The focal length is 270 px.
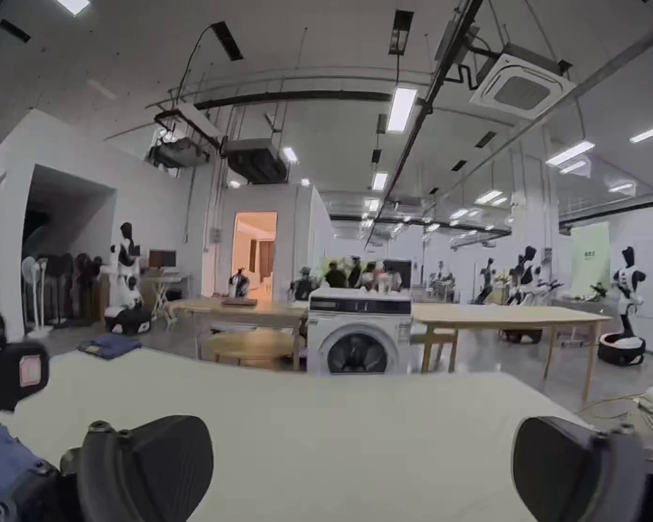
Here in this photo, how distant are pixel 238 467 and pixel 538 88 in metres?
3.904

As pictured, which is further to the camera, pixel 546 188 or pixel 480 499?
pixel 546 188

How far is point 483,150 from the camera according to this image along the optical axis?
693.9 cm

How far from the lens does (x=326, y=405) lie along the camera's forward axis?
0.740 m

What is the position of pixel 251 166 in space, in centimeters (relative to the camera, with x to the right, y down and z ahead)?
(-167.2, -207.1, 559.3)

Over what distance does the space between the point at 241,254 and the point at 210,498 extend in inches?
268.76

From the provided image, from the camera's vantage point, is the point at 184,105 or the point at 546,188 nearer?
the point at 184,105

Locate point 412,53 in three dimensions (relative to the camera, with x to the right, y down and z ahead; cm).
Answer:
(134.5, -370.0, 366.8)

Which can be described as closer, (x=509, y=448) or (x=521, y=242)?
(x=509, y=448)

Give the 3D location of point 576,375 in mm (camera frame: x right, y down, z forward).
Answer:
(2579, 1146, 1769)

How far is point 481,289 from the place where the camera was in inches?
237.99

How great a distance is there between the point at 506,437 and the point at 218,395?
2.834ft

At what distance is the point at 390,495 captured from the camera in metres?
0.348

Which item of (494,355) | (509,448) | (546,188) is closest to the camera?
(509,448)

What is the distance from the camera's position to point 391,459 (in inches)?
18.16

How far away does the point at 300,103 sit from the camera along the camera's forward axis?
19.525ft

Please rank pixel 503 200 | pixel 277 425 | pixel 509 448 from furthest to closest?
pixel 503 200 → pixel 277 425 → pixel 509 448

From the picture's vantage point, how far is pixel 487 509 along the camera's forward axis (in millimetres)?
265

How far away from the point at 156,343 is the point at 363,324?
286.7cm

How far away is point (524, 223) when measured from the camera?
17.343 ft

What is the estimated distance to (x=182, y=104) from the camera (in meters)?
3.390

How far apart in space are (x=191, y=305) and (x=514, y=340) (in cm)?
416.7

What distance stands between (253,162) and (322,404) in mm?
5589
